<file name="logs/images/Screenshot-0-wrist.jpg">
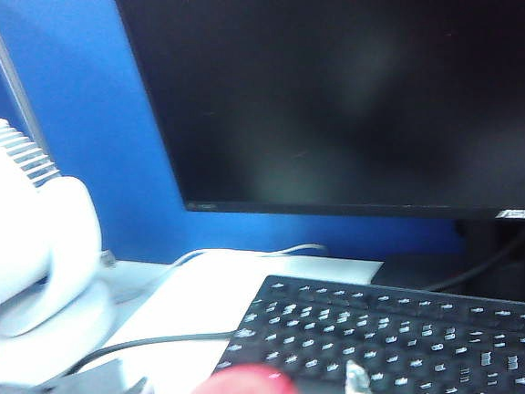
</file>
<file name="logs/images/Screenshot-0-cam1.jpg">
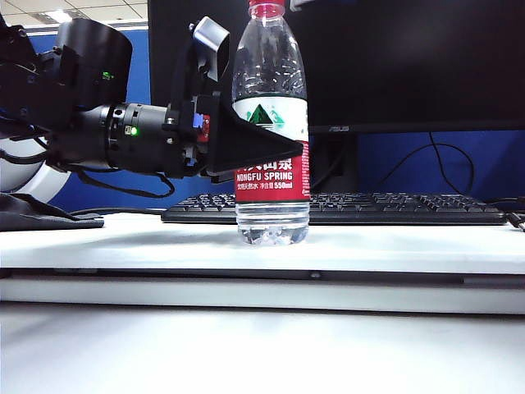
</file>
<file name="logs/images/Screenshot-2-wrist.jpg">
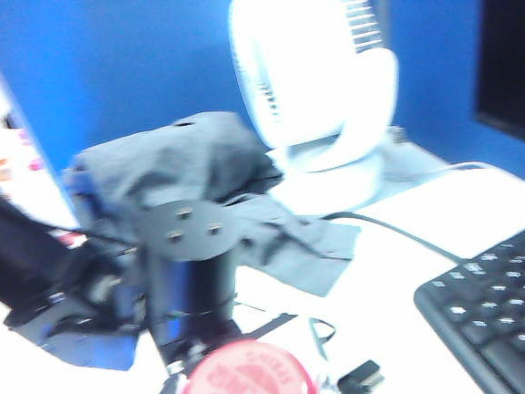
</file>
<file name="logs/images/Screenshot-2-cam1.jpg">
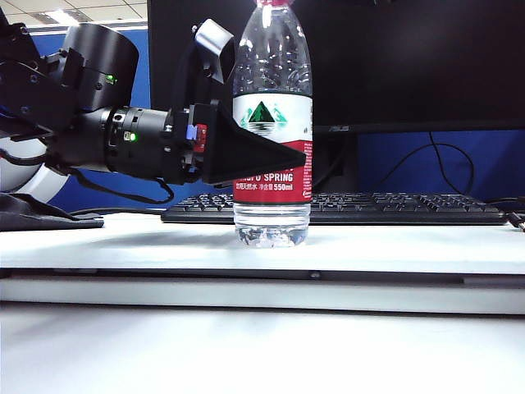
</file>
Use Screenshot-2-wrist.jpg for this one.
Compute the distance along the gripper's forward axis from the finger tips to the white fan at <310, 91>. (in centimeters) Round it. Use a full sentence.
Ignoring sideways offset, the white fan at <310, 91> is ahead of the fingertips along the gripper's axis by 44cm.

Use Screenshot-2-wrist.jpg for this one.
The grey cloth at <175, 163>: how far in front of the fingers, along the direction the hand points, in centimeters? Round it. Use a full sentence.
Measured along the approach axis, the fingertips are short of the grey cloth at <175, 163> by 37cm.

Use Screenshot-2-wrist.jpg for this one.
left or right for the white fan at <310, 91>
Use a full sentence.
Horizontally, the white fan at <310, 91> is offset from the gripper to the right.

